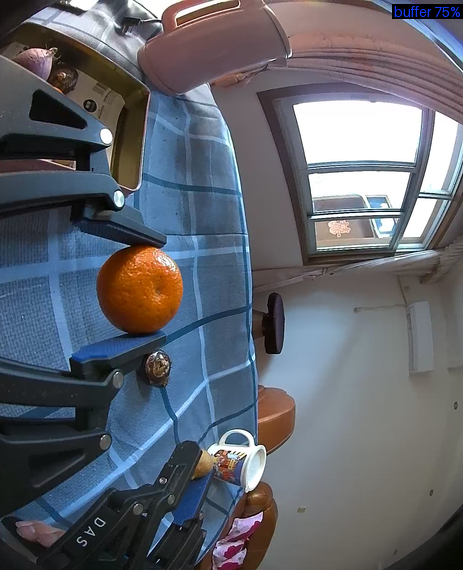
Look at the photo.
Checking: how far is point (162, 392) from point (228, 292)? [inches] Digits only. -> 7.5
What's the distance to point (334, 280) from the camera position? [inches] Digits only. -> 93.9
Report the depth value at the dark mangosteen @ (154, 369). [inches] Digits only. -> 8.2
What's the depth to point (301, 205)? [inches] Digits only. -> 59.3
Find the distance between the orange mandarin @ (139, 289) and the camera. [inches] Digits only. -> 3.7
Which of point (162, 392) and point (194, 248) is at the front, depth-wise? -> point (162, 392)
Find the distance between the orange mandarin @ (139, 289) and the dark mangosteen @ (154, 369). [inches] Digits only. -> 5.7
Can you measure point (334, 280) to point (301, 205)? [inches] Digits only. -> 50.8
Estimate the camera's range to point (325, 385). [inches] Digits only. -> 79.5
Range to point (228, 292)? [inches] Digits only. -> 14.3
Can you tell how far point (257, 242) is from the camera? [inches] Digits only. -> 80.0
